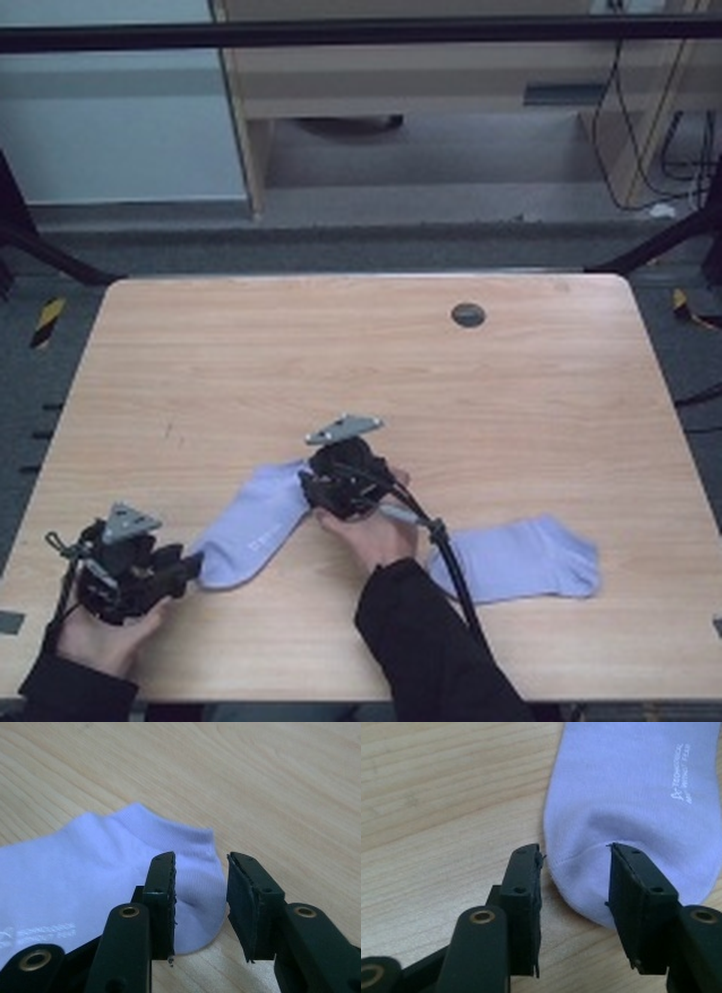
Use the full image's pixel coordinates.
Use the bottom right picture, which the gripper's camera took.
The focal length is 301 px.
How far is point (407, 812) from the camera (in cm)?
13.0
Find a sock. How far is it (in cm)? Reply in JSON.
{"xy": [646, 775], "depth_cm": 14.7}
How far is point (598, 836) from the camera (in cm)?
11.3
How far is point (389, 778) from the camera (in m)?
0.136
